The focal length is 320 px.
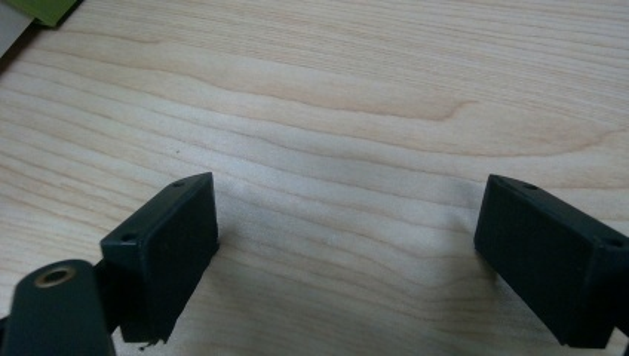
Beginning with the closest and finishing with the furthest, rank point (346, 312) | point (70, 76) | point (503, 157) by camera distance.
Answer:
point (346, 312) < point (503, 157) < point (70, 76)

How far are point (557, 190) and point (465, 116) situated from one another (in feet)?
0.130

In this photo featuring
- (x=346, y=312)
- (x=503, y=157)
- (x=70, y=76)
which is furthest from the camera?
(x=70, y=76)

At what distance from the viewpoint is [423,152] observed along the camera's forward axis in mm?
115

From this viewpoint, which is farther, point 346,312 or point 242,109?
point 242,109

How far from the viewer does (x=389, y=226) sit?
10.2 centimetres

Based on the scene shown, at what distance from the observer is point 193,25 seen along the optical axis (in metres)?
0.148

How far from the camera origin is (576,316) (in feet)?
0.200

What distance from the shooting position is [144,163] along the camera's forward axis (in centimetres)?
11.4

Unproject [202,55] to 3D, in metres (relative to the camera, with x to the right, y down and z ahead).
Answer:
(-0.048, -0.053, 0.139)

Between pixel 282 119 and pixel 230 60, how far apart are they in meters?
0.040

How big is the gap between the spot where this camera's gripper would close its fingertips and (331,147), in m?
0.018

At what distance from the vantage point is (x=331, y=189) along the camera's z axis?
0.356ft

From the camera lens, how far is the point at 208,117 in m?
0.123

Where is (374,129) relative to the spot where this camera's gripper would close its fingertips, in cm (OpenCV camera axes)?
(1.4, -2.4, 0.7)

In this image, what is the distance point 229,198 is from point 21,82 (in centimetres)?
10.7

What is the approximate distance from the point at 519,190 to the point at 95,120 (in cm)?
14.3

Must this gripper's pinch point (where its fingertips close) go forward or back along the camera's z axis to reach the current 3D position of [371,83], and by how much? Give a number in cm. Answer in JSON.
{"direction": "forward", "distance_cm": 1.8}

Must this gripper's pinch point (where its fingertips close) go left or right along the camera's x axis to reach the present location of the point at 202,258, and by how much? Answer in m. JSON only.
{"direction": "left", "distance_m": 0.038}

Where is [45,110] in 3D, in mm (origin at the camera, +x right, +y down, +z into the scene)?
(-106, -26, 126)

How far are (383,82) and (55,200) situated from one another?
126 mm

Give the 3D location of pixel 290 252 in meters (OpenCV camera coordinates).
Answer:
(-0.007, 0.023, 0.099)

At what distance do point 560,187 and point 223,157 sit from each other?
116 millimetres

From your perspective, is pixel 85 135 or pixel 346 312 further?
pixel 85 135

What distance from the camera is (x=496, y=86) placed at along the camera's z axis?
0.423 feet

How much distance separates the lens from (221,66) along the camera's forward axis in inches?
5.34

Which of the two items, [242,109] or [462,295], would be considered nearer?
[462,295]
